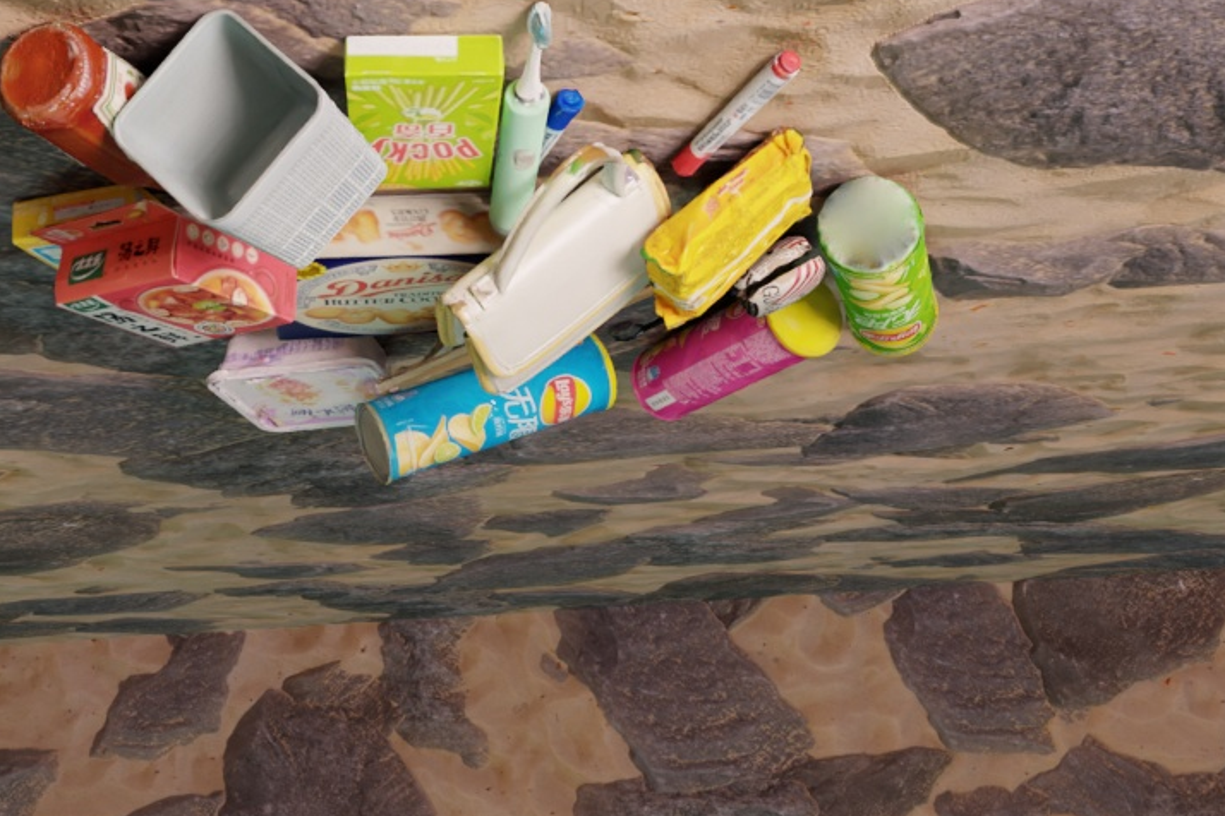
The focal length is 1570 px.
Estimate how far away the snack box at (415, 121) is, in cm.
90.5
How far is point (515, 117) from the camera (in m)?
0.90
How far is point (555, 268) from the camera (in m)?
0.96
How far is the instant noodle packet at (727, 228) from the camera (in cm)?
100.6
